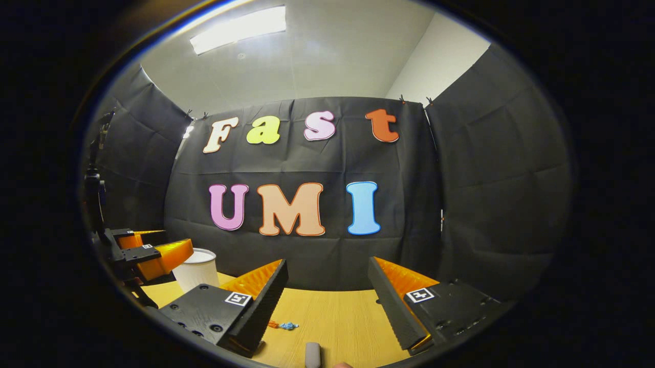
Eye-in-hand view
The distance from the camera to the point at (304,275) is 69.2 cm.
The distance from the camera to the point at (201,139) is 91.2 cm.
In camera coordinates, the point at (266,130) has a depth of 90.7 cm.
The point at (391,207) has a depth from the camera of 75.6 cm.
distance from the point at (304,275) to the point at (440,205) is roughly 83.3 cm
